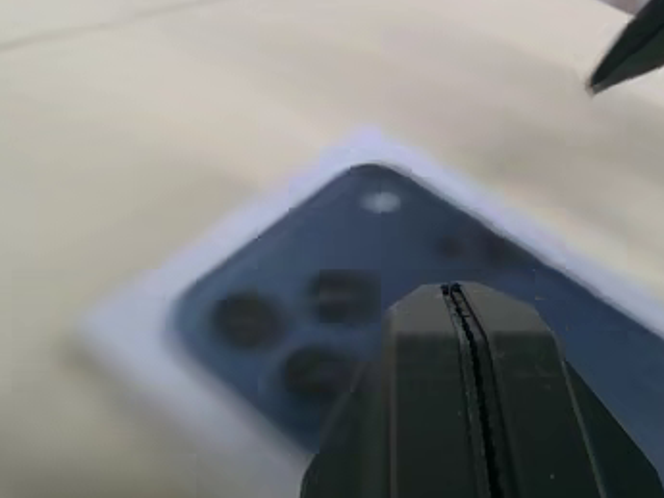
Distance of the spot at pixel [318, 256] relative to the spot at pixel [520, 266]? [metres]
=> Somewhere around 0.049 metres.
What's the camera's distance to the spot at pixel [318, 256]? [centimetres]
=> It's 16.0 centimetres away.
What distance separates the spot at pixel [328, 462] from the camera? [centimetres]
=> Approximately 6.7 centimetres.
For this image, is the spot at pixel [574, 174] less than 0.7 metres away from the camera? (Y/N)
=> Y
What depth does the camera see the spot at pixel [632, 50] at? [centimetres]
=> Somewhere near 22.8 centimetres.
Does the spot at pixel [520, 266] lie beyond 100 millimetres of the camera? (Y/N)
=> Y
